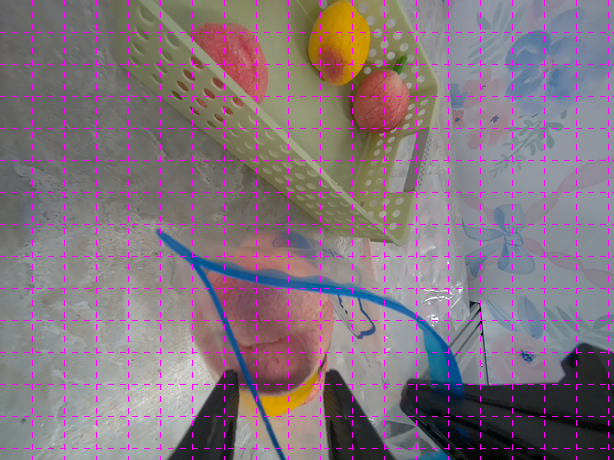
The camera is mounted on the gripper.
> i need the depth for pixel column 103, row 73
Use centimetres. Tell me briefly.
Looks like 16.8 cm.
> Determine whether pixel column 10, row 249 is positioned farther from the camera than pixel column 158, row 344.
No.
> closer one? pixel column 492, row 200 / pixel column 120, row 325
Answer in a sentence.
Pixel column 120, row 325 sits closer.
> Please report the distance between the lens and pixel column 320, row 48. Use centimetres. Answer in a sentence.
I'd say 27.9 cm.
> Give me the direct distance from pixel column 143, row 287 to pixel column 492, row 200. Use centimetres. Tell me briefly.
Looks like 67.2 cm.
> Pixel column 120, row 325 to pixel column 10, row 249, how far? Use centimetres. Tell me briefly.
7.7 cm or so.
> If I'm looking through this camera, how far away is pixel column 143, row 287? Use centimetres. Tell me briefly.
Looks like 18.2 cm.
